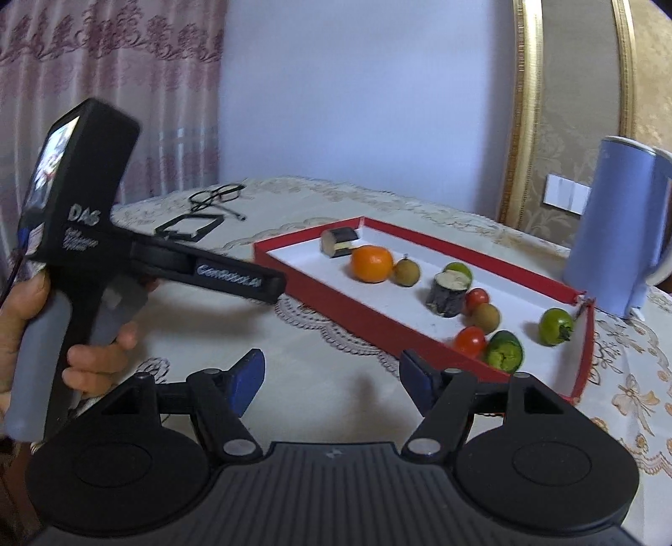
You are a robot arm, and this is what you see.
As seen in the photo, which lies farther from the camera: the orange at (372, 264) or the red tray at (362, 313)? the orange
Does the orange at (372, 264) fit in 9.6 cm of space side to side? yes
If you stretched a string from the red tray at (362, 313) straight to the cherry tomato at (470, 342), how long would it be, in cm? Round it. 8 cm
